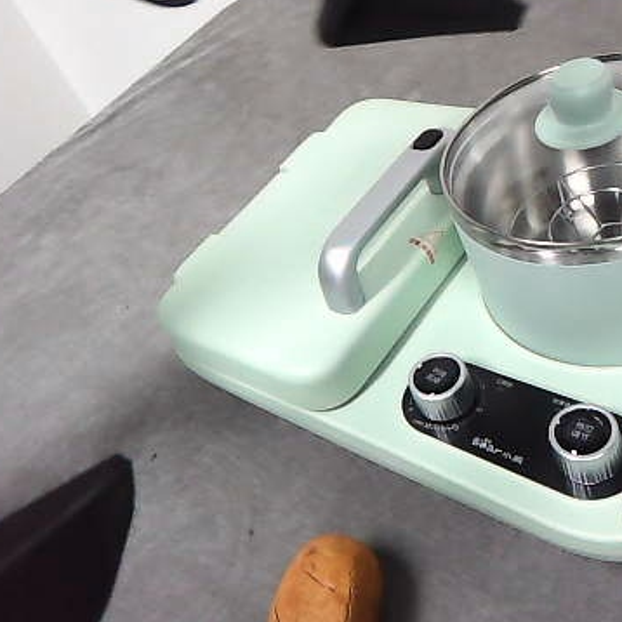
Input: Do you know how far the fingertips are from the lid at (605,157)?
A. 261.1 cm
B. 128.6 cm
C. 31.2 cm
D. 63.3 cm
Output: C
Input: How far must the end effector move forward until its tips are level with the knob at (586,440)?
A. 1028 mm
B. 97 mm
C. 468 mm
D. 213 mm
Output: D
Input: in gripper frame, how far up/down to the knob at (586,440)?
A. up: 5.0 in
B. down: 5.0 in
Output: B
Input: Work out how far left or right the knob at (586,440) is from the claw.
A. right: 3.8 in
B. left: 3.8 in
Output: A
